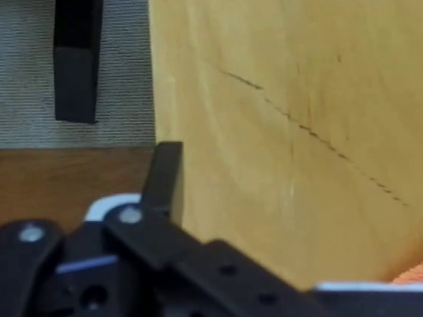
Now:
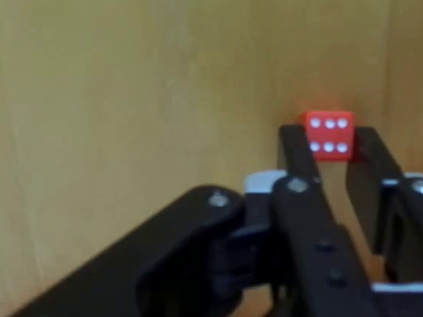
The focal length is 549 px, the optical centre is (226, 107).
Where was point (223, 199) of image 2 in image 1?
on the gripper
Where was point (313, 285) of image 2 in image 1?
on the gripper
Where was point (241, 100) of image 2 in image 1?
out of view
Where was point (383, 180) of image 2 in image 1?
on the gripper
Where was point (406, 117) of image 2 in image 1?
out of view
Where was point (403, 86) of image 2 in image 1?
out of view
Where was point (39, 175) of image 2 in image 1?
out of view
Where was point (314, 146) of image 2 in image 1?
moved
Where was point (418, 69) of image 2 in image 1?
out of view
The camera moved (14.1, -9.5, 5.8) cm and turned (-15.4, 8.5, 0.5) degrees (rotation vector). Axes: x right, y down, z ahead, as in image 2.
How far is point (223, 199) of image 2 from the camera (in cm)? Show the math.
In image 1: it moves with the camera, so can't triangulate
Depth by eye ≈ 11.9 cm
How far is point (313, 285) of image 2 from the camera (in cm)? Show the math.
In image 1: it moves with the camera, so can't triangulate
Depth by eye ≈ 8.7 cm
